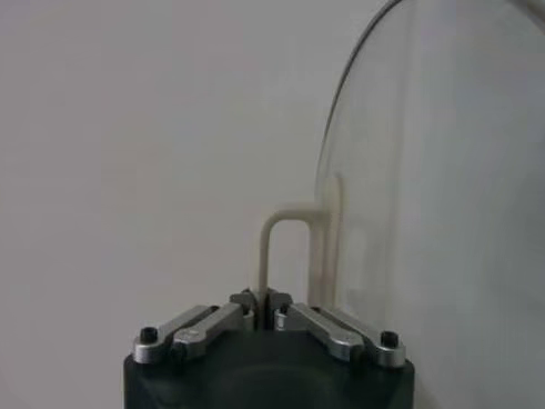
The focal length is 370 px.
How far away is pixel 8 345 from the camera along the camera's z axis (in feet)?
1.714

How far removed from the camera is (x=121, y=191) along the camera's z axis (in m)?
0.495

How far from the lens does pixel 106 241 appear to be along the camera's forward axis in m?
0.502

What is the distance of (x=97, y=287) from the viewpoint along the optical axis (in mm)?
508

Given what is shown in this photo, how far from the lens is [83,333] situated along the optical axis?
0.514 m

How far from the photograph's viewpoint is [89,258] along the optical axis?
0.505 meters

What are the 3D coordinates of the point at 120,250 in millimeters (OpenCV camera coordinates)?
(-216, 65, 502)

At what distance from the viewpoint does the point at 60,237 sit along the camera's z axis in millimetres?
506

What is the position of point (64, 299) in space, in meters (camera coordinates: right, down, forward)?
(-0.306, 0.140, 0.512)

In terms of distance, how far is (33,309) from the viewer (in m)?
0.515

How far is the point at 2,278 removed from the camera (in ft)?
1.688

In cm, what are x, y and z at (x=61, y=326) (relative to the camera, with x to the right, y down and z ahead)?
(-31.3, 18.0, 51.5)
